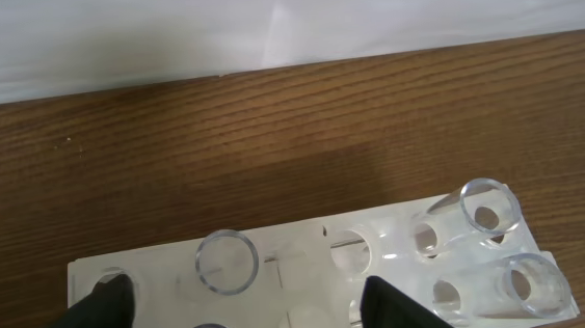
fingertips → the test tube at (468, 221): 9.5 centimetres.
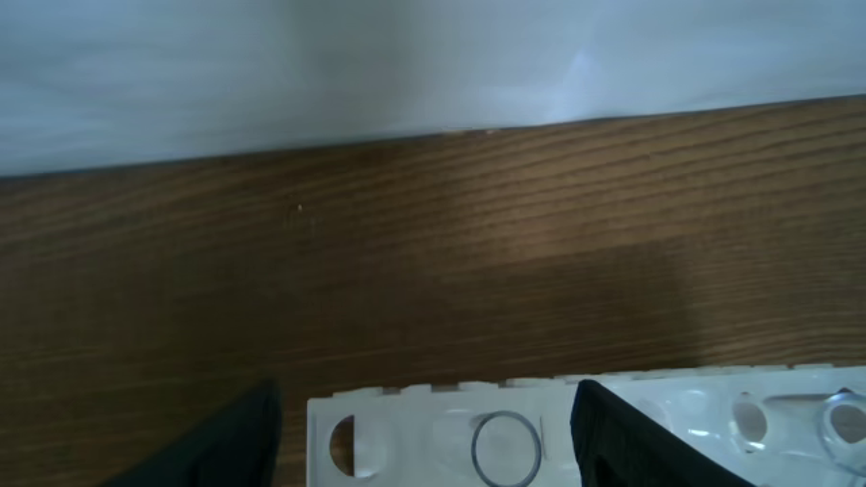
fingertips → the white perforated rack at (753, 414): 10.6 centimetres.
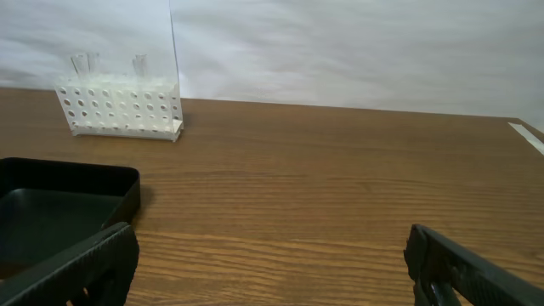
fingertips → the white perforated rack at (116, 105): 43.2 centimetres.
